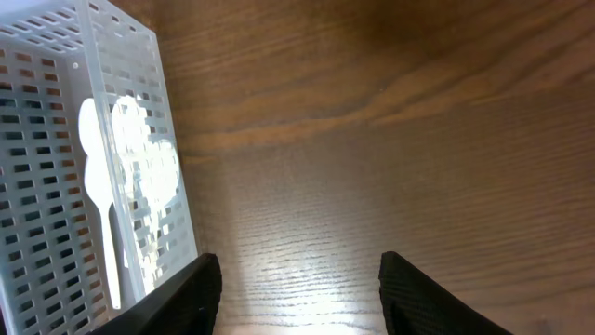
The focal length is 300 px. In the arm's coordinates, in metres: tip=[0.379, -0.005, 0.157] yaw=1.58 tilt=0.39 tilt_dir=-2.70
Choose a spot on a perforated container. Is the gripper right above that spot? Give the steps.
Perforated container: pixel (139, 140)
Where the gripper would land: (328, 193)
Error right in the picture ≈ -0.147 m
Error up in the picture ≈ 0.044 m
Picture right, in the arm's axes = (cos(yaw), sin(yaw)) = (cos(1.58), sin(1.58)) = (-0.009, 1.000)
Picture up, in the arm's axes = (-sin(yaw), cos(yaw)) = (-1.000, -0.009)
Move = error right · picture right + error up · picture up = -0.147 · (-0.009, 1.000) + 0.044 · (-1.000, -0.009) = (-0.043, -0.147) m
Goal = tip + move = (0.379, -0.005) + (-0.043, -0.147) = (0.336, -0.152) m
Length of the move = √((-0.043)² + (-0.147)²) = 0.153 m
Lined up (within 0.02 m)? 0.153 ≥ 0.02, so no
